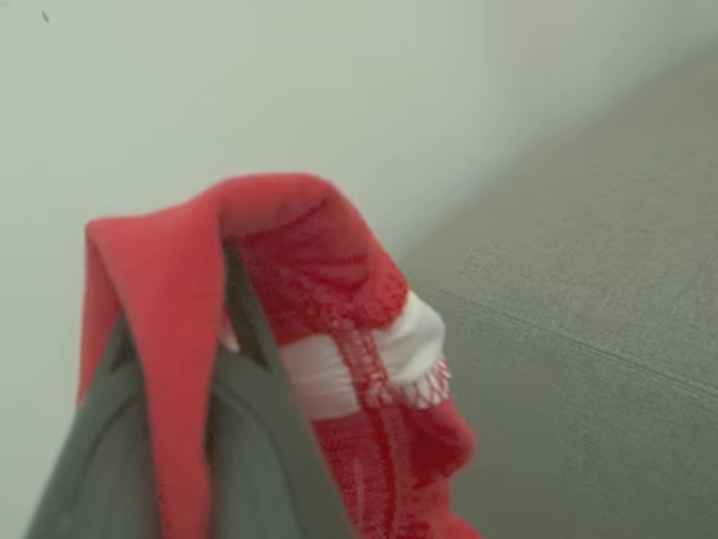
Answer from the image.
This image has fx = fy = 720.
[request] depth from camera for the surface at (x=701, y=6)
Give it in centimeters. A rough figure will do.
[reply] 121 centimeters
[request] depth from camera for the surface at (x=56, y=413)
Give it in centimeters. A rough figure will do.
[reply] 60 centimeters
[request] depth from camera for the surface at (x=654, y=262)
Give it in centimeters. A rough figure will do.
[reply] 59 centimeters
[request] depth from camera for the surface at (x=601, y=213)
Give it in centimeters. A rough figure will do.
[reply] 65 centimeters
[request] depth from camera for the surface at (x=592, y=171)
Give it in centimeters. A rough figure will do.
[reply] 72 centimeters
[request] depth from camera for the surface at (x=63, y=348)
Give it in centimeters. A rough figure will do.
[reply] 58 centimeters
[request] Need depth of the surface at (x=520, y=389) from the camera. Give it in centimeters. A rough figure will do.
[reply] 58 centimeters
